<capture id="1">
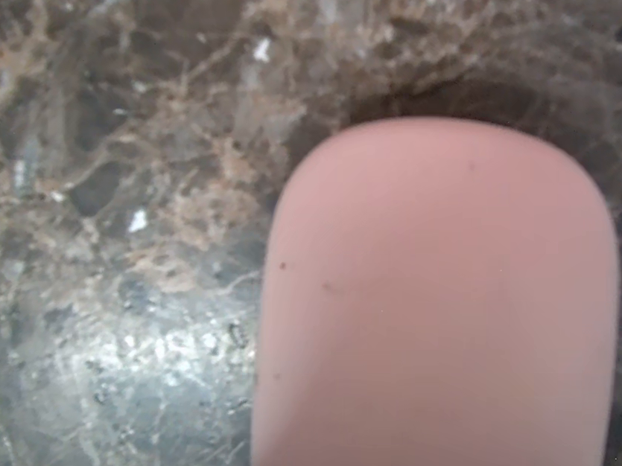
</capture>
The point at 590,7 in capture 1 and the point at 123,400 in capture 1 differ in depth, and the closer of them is the point at 590,7 in capture 1.
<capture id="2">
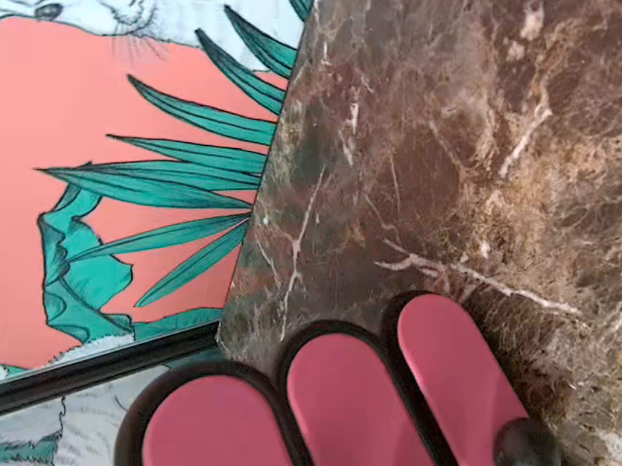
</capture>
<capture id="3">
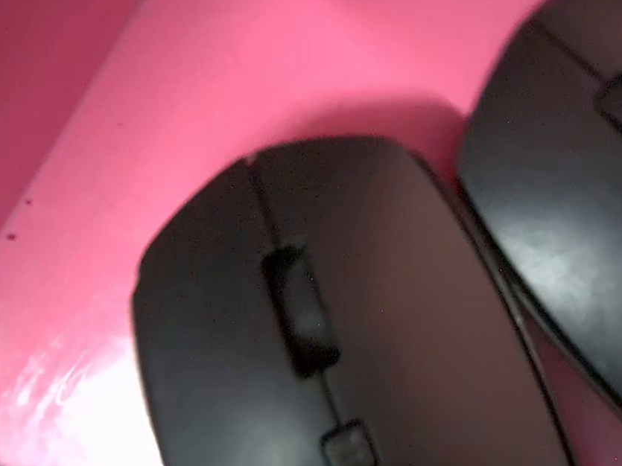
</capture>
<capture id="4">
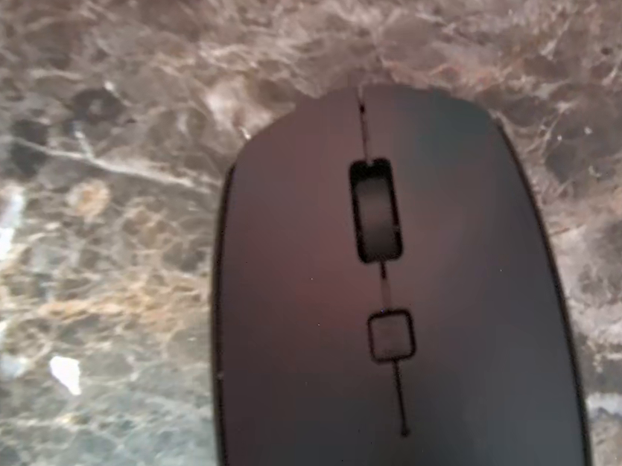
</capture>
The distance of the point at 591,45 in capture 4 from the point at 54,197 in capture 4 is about 126 mm.
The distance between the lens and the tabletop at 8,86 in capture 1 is 99 mm.
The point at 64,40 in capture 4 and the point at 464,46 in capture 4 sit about 89 mm from each other.
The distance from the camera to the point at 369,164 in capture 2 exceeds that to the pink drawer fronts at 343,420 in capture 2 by 124 mm.
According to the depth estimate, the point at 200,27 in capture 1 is 90 mm from the camera.
